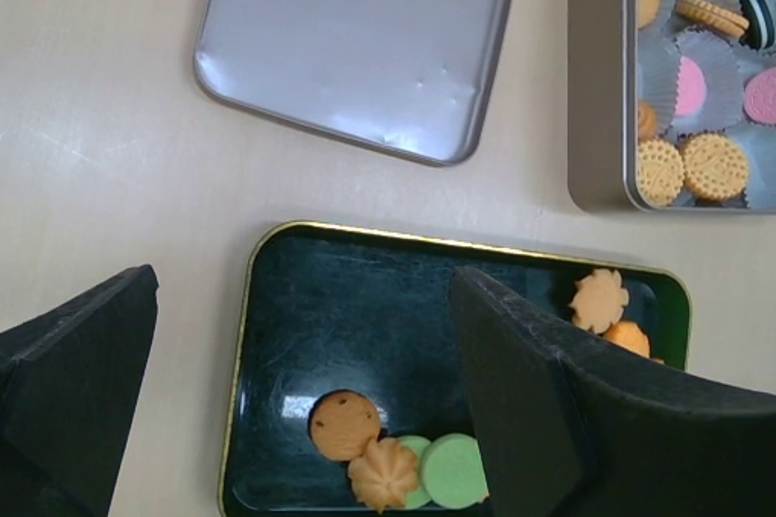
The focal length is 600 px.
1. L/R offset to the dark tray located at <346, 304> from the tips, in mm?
19 mm to the right, approximately.
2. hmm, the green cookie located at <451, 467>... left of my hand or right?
Right, no doubt.
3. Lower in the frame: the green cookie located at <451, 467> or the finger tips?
The green cookie located at <451, 467> is lower in the frame.
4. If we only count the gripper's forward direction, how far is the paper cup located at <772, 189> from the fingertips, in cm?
That'd be 20.1 cm.
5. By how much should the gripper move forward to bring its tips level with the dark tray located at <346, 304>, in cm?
The dark tray located at <346, 304> is 10.3 cm ahead.
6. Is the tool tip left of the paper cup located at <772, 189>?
yes
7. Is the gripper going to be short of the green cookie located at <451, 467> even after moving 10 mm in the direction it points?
yes
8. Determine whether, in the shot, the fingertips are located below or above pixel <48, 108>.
In the shot, the fingertips are below pixel <48, 108>.
